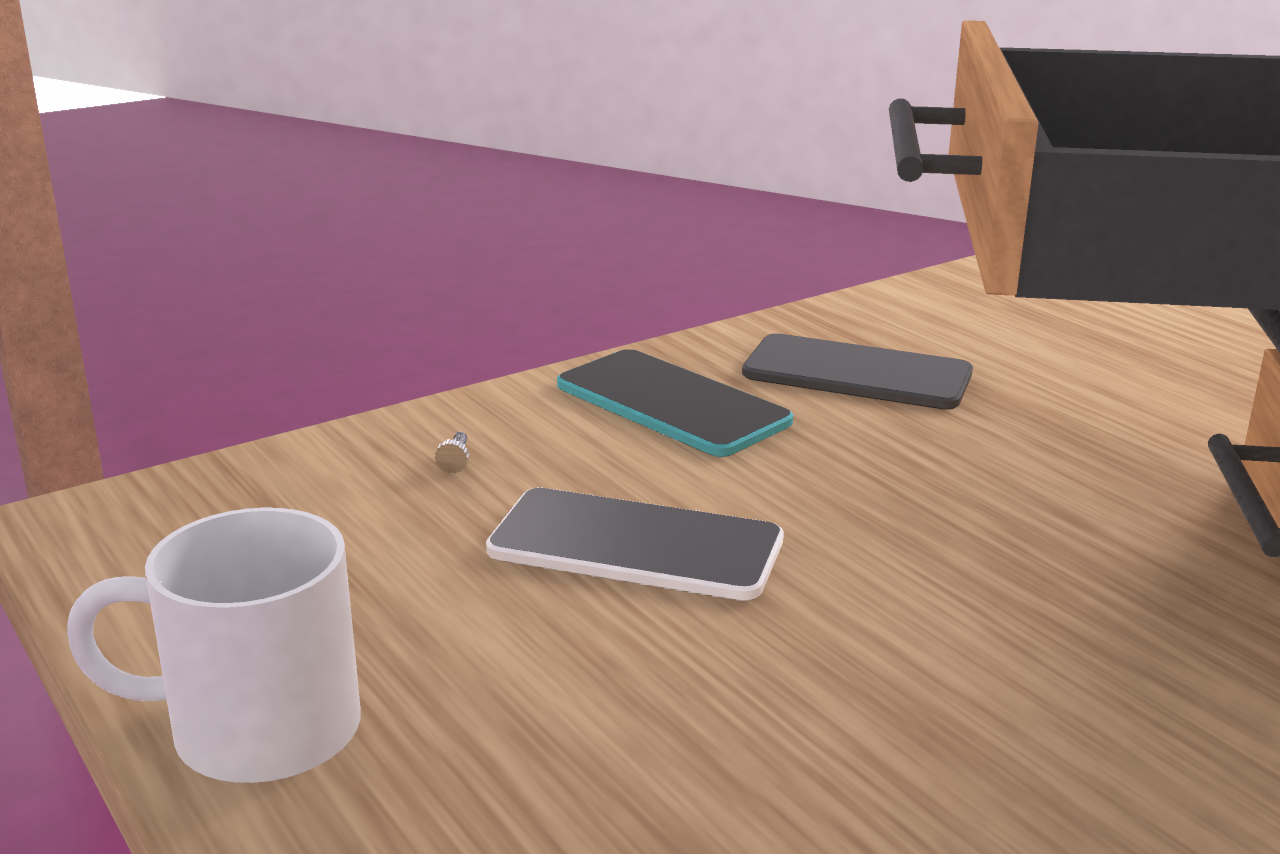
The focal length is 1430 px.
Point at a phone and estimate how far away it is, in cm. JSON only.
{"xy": [859, 370], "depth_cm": 92.9}
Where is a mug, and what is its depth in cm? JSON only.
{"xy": [241, 657], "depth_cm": 54.6}
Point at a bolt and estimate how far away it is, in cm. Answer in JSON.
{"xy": [453, 454], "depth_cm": 80.8}
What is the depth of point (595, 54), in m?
4.047
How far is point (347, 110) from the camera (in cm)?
456.3
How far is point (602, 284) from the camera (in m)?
3.268
